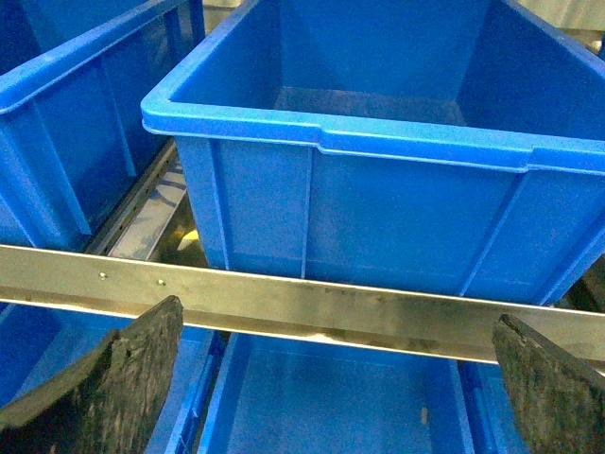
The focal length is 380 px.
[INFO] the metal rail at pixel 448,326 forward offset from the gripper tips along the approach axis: 14.8 cm.
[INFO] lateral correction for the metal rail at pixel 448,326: Right.
